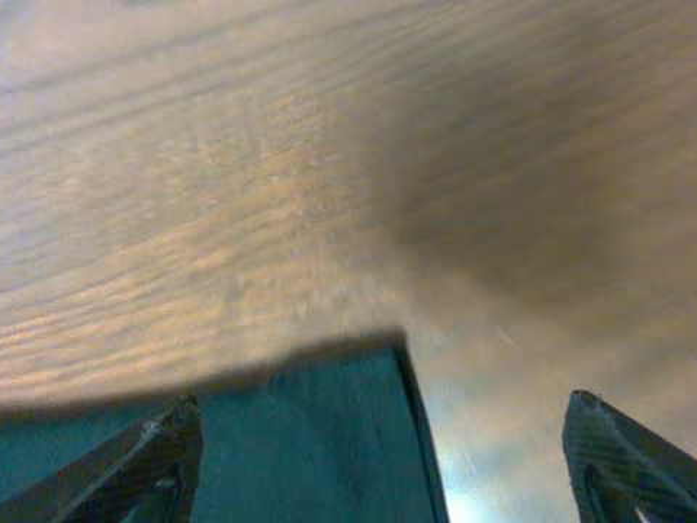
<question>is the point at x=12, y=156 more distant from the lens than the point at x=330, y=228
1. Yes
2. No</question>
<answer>1</answer>
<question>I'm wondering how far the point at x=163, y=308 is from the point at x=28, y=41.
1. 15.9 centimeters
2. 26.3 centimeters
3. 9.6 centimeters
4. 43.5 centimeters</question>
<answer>1</answer>
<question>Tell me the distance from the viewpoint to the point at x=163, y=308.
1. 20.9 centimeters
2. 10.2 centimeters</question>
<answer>1</answer>
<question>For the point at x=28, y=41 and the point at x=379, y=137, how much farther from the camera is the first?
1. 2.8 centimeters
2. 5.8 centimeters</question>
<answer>2</answer>
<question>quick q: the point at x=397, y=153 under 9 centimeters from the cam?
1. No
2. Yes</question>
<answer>1</answer>
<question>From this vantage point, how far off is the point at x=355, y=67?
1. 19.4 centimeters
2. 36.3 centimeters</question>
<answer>1</answer>
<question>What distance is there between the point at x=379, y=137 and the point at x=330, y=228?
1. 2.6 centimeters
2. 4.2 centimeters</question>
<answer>2</answer>
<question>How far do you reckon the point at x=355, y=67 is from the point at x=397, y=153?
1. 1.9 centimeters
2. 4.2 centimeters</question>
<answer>2</answer>
